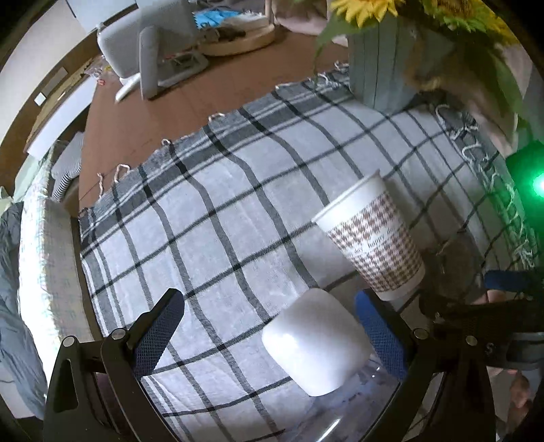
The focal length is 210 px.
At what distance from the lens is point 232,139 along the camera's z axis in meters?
0.230

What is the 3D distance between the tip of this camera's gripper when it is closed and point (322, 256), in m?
0.075

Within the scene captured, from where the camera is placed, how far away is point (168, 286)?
191 mm

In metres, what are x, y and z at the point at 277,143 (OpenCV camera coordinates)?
(0.009, -0.099, 0.223)

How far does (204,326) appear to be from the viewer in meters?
0.178

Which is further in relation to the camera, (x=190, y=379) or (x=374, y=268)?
(x=190, y=379)

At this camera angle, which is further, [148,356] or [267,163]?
[267,163]

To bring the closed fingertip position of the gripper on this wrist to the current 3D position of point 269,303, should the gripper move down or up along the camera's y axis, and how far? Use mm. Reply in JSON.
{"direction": "down", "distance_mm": 31}

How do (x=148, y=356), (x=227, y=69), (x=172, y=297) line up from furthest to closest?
(x=227, y=69), (x=172, y=297), (x=148, y=356)

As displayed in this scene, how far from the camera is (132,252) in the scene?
0.204 m

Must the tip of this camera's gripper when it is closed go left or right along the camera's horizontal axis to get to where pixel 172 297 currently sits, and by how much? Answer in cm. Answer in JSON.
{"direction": "left", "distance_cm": 4.8}

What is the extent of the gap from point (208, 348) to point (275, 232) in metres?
0.131

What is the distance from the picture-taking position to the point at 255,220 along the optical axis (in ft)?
0.661

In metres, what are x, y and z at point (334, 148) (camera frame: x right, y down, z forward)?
(0.074, -0.093, 0.218)

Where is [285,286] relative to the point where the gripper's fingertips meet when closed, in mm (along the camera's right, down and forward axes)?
(14, 16, 52)

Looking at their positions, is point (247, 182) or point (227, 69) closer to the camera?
point (247, 182)

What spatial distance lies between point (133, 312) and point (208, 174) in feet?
0.586

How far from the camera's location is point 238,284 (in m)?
0.187

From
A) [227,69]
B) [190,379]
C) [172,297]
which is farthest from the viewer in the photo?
[227,69]

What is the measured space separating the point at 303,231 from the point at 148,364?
16.4 cm

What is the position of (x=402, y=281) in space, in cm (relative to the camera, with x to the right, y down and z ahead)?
(10.0, 3.8, 13.1)

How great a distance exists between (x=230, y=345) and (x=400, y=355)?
15.6 centimetres

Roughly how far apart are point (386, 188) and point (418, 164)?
133mm

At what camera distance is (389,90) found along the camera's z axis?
0.624 ft

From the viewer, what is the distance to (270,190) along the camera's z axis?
207 millimetres

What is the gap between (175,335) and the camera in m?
0.177

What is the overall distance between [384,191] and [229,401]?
23.4 centimetres
